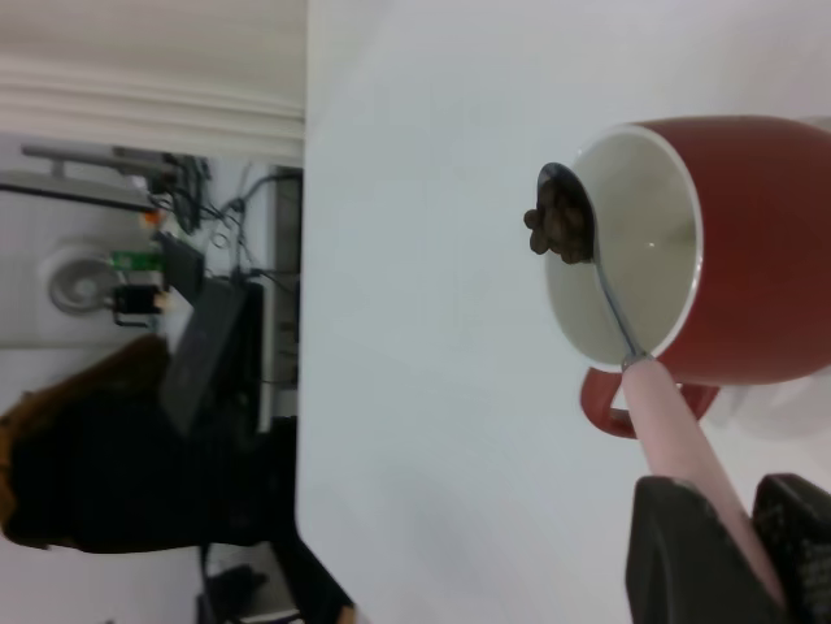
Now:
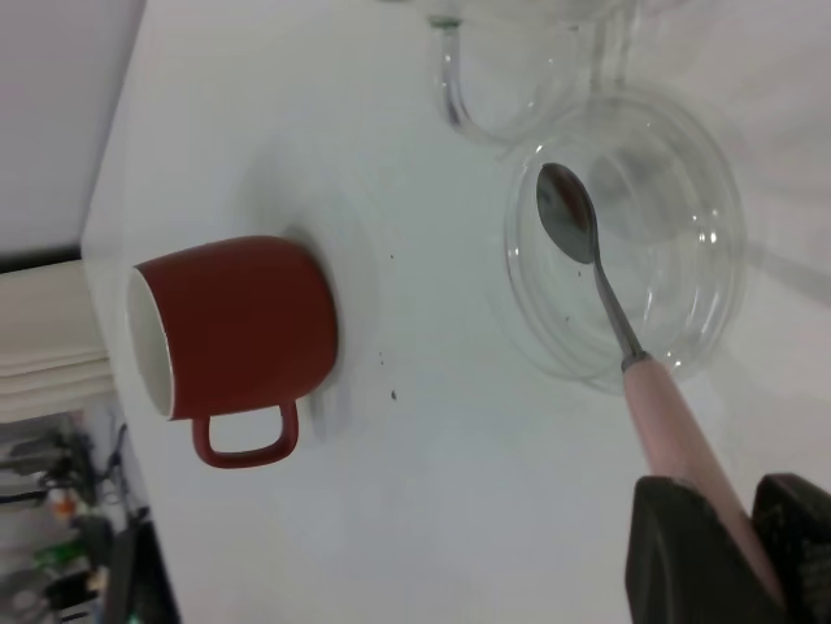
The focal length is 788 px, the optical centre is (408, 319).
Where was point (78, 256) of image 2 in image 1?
out of view
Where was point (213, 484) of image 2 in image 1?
[431, 339]
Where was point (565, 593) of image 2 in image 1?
out of view
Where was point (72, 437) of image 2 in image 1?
[184, 157]
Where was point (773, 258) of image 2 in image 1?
out of view
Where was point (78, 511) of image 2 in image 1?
[166, 227]
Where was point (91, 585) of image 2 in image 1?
[157, 302]
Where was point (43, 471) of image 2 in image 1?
[144, 178]
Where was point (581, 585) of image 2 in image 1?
out of view
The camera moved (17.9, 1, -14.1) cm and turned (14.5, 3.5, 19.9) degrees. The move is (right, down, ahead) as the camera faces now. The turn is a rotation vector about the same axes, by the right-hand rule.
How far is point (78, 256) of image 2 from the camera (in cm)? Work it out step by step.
In image 1: out of view, so can't triangulate
Depth by eye ≈ 99.9 cm
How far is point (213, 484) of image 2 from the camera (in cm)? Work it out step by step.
In image 1: (431, 339)
Lens distortion: small
Without the rotation = (431, 339) rotated by (-14.5, -3.5, -19.9) degrees = (425, 539)
Parallax in x = 425 − 213 = 212 px
Pixels from centre = 425 − 408 = 17 px
Depth = (focal length × move right − pixels from centre × move ahead) ÷ parallax = (788 × 17.9 − 17 × (-14.1)) ÷ 212 = (14105.2 − (-239.7)) ÷ 212 = 14344.9 ÷ 212 = 67.7 cm
